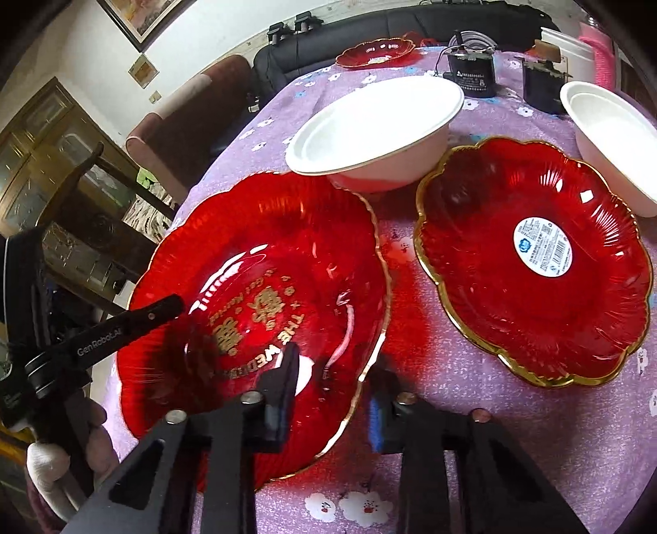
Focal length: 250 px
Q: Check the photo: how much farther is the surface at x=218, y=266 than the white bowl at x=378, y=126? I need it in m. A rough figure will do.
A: 0.03 meters.
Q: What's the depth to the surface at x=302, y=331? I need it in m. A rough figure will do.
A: 0.15 meters.
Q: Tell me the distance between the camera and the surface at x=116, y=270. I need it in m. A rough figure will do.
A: 2.11 meters.
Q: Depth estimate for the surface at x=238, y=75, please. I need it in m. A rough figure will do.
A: 1.12 meters.
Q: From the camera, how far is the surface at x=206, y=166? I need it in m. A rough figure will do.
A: 1.13 meters.
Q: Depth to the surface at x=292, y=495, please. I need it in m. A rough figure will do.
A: 0.10 meters.
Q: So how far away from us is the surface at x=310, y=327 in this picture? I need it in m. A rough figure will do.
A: 0.15 meters.
